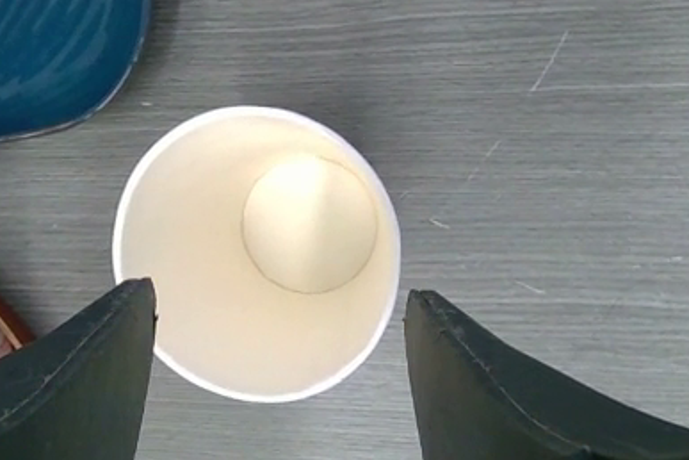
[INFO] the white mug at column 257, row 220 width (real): 8.6 centimetres
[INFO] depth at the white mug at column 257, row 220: 31.2 centimetres
